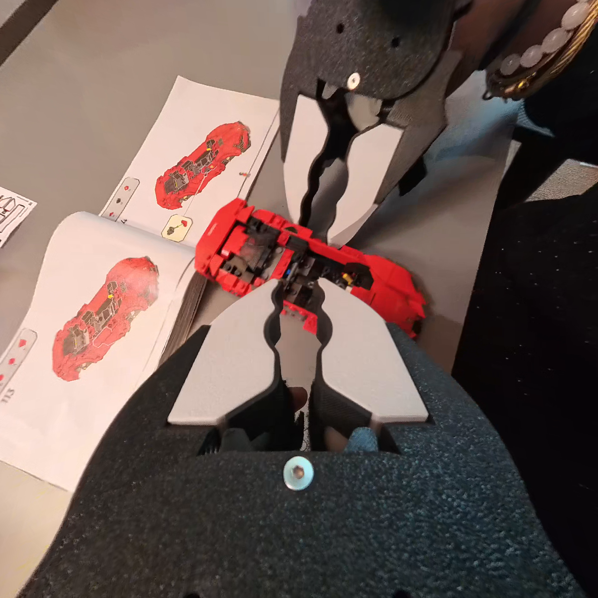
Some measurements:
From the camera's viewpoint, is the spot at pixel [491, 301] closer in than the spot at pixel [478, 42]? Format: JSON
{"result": false}
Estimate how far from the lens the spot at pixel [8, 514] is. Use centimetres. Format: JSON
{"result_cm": 17.4}
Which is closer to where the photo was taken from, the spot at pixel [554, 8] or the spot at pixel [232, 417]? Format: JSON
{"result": "spot at pixel [232, 417]"}
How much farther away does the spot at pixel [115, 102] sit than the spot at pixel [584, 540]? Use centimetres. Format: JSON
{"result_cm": 12.4}
